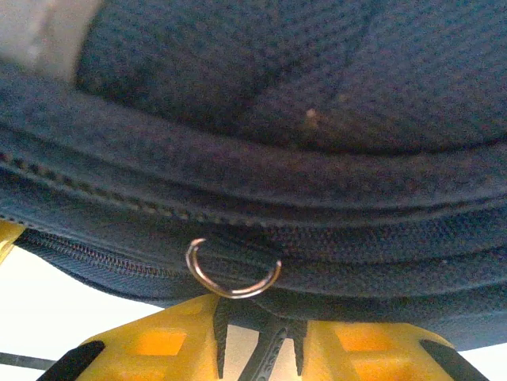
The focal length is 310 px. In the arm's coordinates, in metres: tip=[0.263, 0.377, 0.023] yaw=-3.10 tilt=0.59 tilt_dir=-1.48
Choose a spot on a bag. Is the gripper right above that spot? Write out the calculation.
Bag: at (168, 146)
Going straight down, the gripper lands at: (260, 309)
Offset right in the image ≈ -0.013 m
Offset up in the image ≈ 0.037 m
Image right, in the arm's axes = (cos(yaw), sin(yaw)) = (cos(-3.10), sin(-3.10)) = (-0.999, -0.042)
Image up, in the arm's axes = (-sin(yaw), cos(yaw)) = (0.042, -0.999)
Move = offset right · image right + offset up · image up = -0.013 · (-0.999, -0.042) + 0.037 · (0.042, -0.999) = (0.015, -0.036) m
New position = tip + move = (0.263, 0.377) + (0.015, -0.036) = (0.278, 0.341) m
Distance to move = √(0.015² + (-0.036)²) = 0.039 m
Lined up (within 0.02 m)? 0.039 ≥ 0.02, so no
